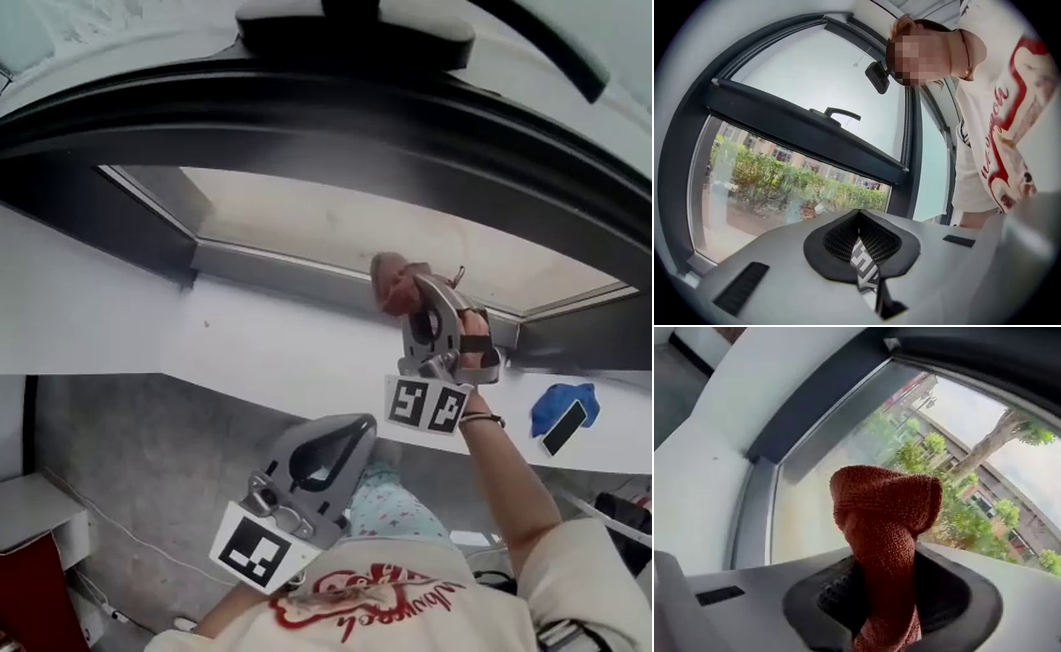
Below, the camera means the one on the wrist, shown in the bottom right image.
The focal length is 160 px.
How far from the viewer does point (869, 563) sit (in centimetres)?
8.4

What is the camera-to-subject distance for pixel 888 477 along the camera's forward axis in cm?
9.7

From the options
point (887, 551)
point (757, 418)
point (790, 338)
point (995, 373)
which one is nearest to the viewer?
point (887, 551)

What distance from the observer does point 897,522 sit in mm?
86

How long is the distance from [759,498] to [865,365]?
0.51 m

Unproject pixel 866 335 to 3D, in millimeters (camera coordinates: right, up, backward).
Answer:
(1, 455, -360)

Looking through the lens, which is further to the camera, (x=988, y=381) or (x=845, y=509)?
(x=988, y=381)

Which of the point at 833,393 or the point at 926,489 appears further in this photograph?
the point at 833,393

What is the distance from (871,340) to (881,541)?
55.4 centimetres

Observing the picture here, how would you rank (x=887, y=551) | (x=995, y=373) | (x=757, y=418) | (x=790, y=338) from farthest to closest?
(x=757, y=418) > (x=790, y=338) > (x=995, y=373) > (x=887, y=551)

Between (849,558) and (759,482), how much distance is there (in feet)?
1.69

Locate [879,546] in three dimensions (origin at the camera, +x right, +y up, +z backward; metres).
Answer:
(0.011, -0.030, -0.083)

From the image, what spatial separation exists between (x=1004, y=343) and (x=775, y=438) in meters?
0.64

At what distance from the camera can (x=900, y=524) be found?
0.09m

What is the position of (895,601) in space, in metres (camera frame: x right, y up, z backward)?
(0.017, -0.062, -0.080)

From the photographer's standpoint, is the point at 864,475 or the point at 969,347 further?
the point at 969,347

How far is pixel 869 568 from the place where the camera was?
0.09 m

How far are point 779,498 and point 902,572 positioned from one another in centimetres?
53.1

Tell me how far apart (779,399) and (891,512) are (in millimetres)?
563

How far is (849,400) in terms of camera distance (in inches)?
19.37

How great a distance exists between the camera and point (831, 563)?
8.4 cm

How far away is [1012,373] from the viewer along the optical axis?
10.8 cm

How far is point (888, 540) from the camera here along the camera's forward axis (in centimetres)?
8.3
